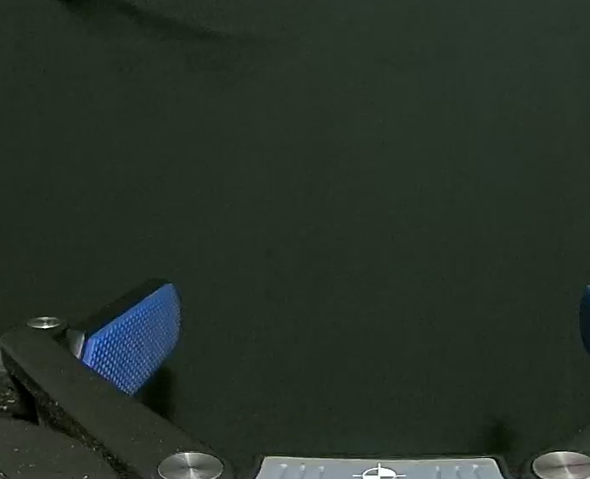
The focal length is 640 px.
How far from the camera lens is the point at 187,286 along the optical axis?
0.204 m

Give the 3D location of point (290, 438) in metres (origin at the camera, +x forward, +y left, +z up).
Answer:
(0.188, 0.002, -0.061)

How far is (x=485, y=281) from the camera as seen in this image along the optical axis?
0.714 ft

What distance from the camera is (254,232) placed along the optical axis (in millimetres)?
215

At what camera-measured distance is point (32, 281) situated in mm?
198

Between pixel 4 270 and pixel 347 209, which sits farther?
pixel 347 209

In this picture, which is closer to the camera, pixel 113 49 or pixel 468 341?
pixel 468 341

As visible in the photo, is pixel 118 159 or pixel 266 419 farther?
pixel 118 159

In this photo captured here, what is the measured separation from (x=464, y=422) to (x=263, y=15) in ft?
0.597

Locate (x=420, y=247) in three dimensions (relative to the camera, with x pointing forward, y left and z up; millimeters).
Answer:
(220, -44, -3)

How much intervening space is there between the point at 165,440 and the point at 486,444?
149 mm

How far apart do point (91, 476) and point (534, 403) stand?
0.567 feet

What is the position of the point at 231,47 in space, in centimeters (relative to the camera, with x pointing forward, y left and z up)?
(25.0, 2.7, 7.7)

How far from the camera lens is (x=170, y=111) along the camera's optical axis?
0.232m

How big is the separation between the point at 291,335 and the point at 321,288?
1.9 centimetres

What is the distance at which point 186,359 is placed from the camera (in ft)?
0.639

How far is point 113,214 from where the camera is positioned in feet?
0.694

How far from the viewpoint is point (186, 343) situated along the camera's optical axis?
0.646 ft

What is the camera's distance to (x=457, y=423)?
19.5 cm

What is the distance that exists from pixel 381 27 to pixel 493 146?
0.242 ft

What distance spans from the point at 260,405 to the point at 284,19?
16.1 centimetres
